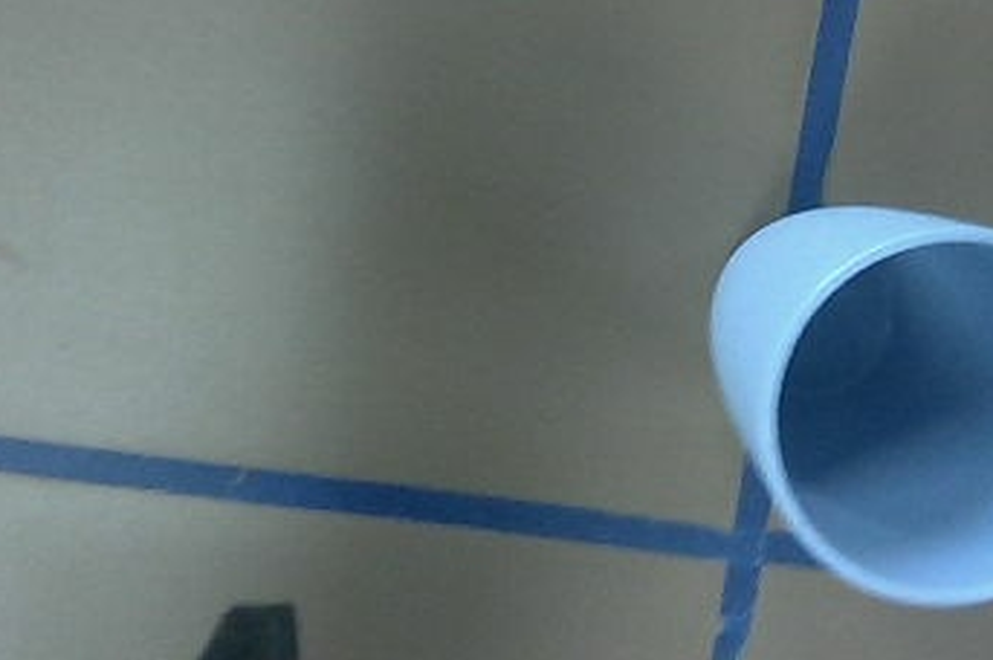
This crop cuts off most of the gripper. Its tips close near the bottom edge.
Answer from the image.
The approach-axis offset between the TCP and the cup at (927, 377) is 18.5 cm.
